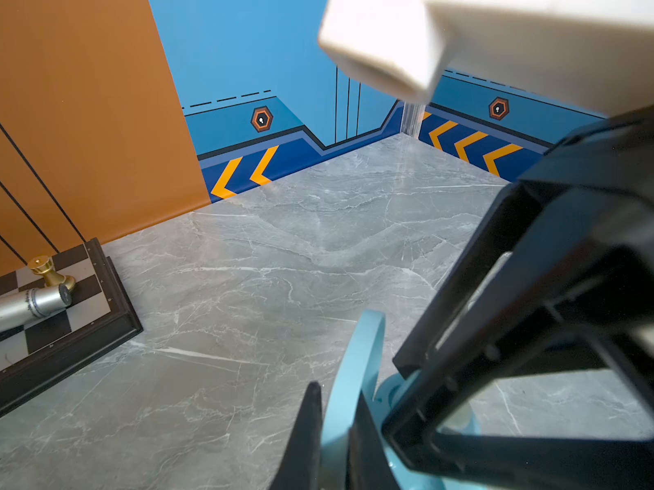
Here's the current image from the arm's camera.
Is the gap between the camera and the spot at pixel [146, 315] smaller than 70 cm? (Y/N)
Y

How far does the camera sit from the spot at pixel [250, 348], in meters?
Around 0.330 m

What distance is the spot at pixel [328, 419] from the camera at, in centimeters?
Around 7.5 cm

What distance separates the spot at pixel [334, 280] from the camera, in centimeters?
Around 40.1 cm

